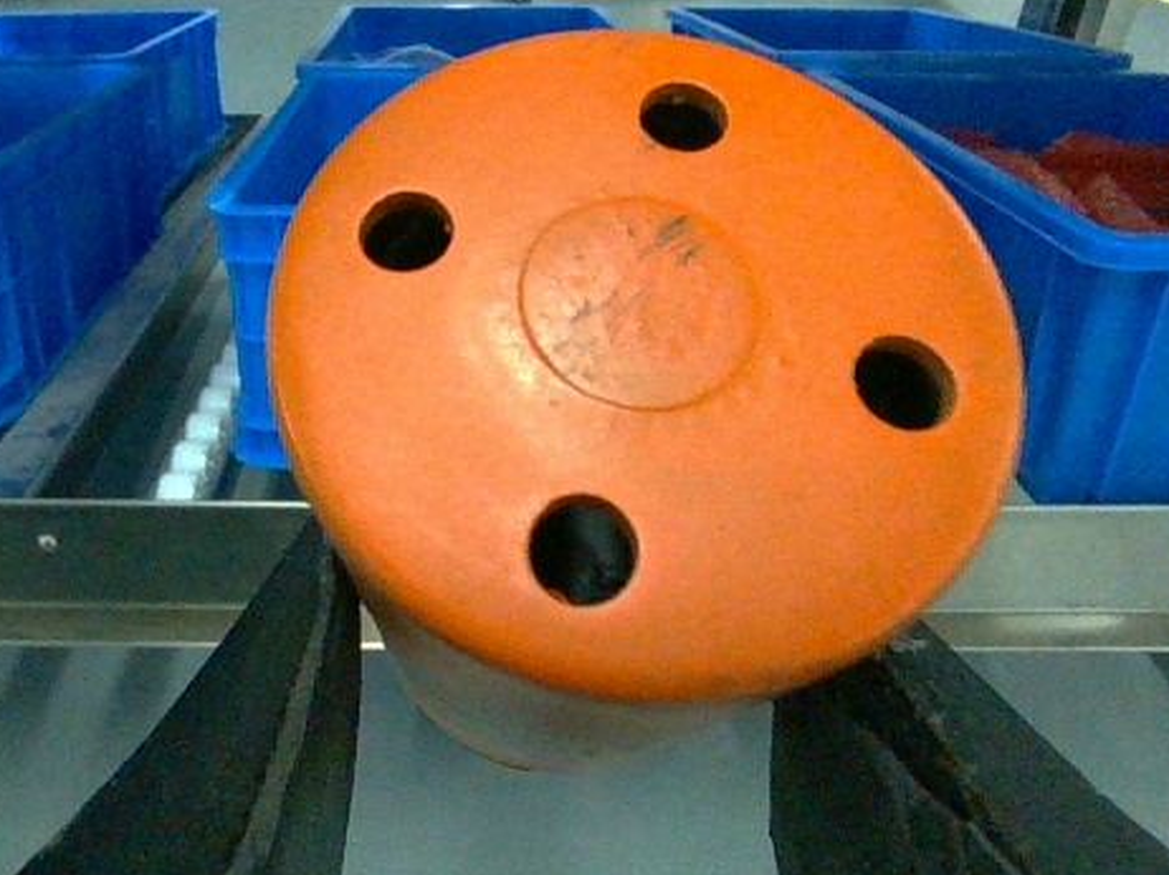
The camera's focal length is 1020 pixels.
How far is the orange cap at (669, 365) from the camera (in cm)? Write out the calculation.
True size ≈ 5.0 cm
Endpoints: (272, 365), (1020, 365)
Size in pixels = 1020 - 272 = 748 px
Depth = focal length * true size / size in pixels = 1020 * 5.0 / 748 = 6.8 cm
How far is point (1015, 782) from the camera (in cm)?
6.7
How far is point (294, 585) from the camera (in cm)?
7.6
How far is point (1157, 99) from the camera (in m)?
0.93
